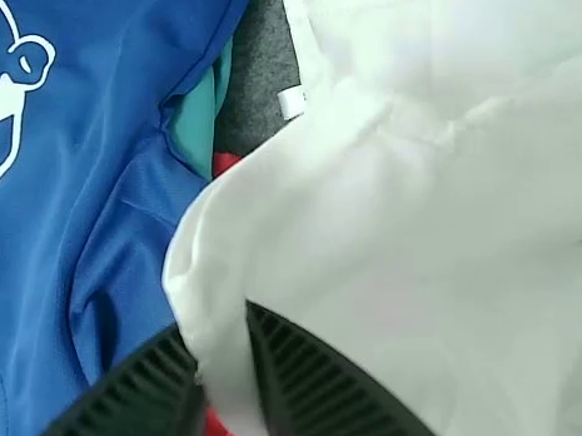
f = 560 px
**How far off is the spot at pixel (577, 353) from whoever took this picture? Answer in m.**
0.179 metres

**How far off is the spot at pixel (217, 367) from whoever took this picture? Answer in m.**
0.120 metres

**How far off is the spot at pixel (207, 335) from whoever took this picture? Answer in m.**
0.119 metres

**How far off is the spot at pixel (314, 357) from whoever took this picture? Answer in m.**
0.109 metres

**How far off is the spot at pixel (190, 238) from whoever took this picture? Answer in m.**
0.130 metres

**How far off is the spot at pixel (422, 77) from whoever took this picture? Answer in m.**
0.216 metres

